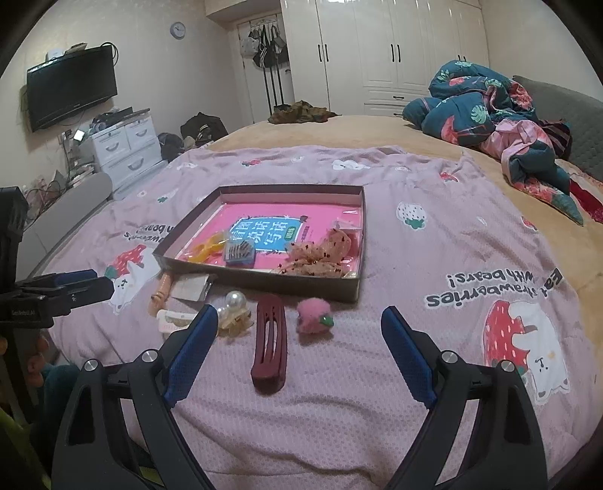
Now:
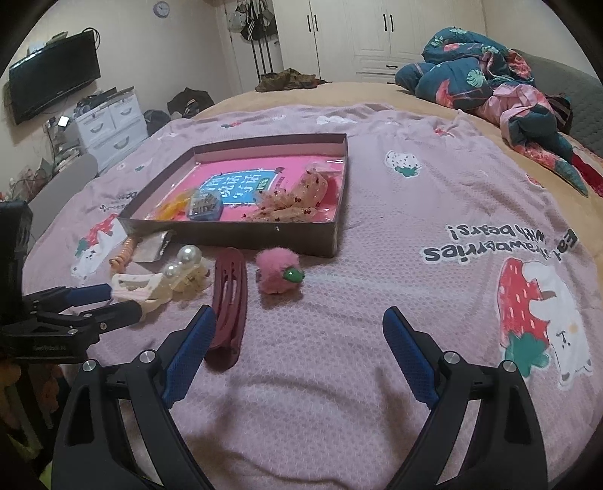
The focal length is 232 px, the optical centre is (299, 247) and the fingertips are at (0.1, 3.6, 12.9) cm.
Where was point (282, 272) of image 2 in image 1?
[319, 318]
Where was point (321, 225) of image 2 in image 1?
[348, 280]
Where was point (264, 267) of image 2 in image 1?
[305, 315]
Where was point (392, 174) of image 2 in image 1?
[402, 227]
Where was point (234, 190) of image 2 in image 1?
[264, 236]
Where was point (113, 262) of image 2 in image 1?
[155, 297]
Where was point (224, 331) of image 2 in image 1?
[273, 364]
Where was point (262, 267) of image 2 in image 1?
[303, 314]
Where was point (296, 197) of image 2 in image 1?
[325, 253]
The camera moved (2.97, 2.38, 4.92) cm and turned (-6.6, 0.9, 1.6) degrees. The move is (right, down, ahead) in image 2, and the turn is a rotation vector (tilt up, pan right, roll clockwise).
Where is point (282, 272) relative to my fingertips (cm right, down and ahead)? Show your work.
In image 1: (319, 318)
Lens distortion: small
With the camera's turn undone = (319, 318) rotated by (6.6, -0.9, -1.6) degrees = (316, 289)
Parallax in x = 316 − 282 = 34 px
Pixels from centre = 316 − 299 = 17 px
Depth = (focal length × move right − pixels from centre × move ahead) / parallax = (232 × 2.97 − 17 × 4.92) / 34 = (689.04 − 83.64) / 34 = 605.4 / 34 = 17.8 cm
Right of the camera = (x − centre x) × depth / focal length = (282 − 299) × 17.8 / 232 = -1.3 cm
Down from the camera = (y − centre y) × depth / focal length = (272 − 247) × 17.8 / 232 = 1.9 cm
Offset = (right, down, depth) − fingertips = (-1.3, 1.9, 17.8) − (0.1, 3.6, 12.9) = (-1.4, -1.7, 4.9) cm
Would the fingertips close on that exact spot? no
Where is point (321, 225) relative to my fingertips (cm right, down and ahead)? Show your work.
In image 1: (348, 280)
Lens distortion: small
With the camera's turn undone = (348, 280) rotated by (6.6, -0.9, -1.6) degrees = (344, 252)
Parallax in y = 252 − 225 = 27 px
Pixels from centre = 252 − 247 = 5 px
Depth = (focal length × move down − pixels from centre × move ahead) / parallax = (232 × 2.38 − 5 × 4.92) / 27 = (552.16 − 24.6) / 27 = 527.56 / 27 = 19.5 cm
Right of the camera = (x − centre x) × depth / focal length = (321 − 299) × 19.5 / 232 = 1.8 cm
Down from the camera = (y − centre y) × depth / focal length = (225 − 247) × 19.5 / 232 = -1.8 cm
Offset = (right, down, depth) − fingertips = (1.8, -1.8, 19.5) − (0.1, 3.6, 12.9) = (1.7, -5.4, 6.6) cm
Would the fingertips close on that exact spot? no
